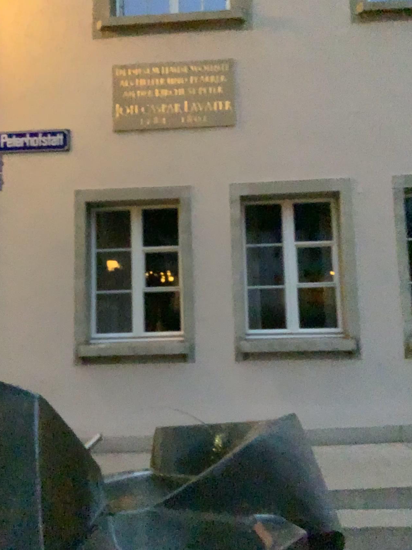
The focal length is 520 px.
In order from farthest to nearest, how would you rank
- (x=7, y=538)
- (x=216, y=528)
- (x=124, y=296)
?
(x=124, y=296), (x=216, y=528), (x=7, y=538)

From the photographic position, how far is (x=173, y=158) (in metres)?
4.84

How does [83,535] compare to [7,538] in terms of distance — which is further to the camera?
[83,535]

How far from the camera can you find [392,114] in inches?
189

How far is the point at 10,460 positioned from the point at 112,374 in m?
3.40

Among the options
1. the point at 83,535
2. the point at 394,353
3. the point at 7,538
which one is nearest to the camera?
the point at 7,538

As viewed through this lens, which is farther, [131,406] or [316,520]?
[131,406]

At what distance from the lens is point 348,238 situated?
468cm

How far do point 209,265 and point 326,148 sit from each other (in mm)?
1519

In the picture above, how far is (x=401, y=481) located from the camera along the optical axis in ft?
10.9

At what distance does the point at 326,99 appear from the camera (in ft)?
16.0

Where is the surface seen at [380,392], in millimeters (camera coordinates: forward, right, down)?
(4521, 1496, 1004)

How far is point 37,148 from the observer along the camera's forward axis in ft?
16.2

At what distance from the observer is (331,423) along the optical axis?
177 inches

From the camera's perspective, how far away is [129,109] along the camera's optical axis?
491 centimetres

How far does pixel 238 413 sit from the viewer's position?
4575mm

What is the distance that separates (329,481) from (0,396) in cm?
257

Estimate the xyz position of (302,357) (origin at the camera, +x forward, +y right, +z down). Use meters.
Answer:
(4.60, 0.84, 0.73)

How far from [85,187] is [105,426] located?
7.11ft

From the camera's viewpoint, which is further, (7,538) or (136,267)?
(136,267)

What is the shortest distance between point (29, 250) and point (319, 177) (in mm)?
2747

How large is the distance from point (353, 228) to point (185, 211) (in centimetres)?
153

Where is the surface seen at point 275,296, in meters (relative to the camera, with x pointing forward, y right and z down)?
(4.86, 0.65, 0.20)
